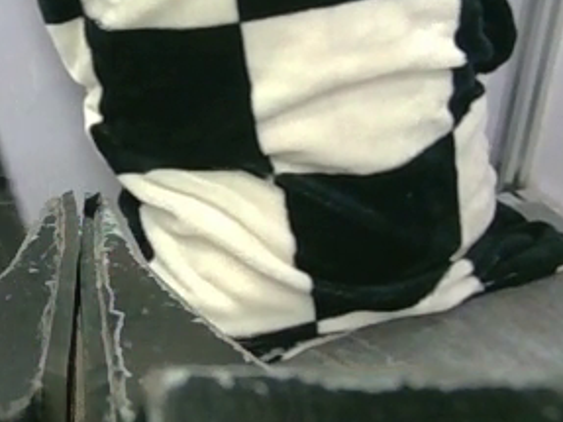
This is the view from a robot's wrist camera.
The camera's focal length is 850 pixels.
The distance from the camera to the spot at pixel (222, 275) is 64 cm.
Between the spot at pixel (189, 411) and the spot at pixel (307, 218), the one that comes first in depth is the spot at pixel (189, 411).
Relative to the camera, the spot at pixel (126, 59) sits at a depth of 58 cm.
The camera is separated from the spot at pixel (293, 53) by 56 cm.
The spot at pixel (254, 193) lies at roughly 63 cm from the camera.
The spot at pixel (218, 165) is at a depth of 62 cm.
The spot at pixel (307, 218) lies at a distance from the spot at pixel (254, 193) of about 4 cm.
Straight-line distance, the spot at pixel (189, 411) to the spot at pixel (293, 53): 54 cm.
